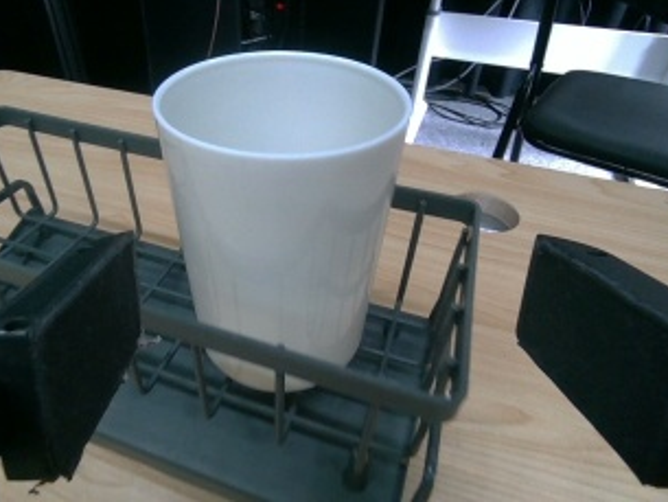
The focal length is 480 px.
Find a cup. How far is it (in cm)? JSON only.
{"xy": [283, 121], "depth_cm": 17.2}
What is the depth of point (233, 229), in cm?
12.3
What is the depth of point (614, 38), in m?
1.382
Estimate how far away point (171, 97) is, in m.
0.144
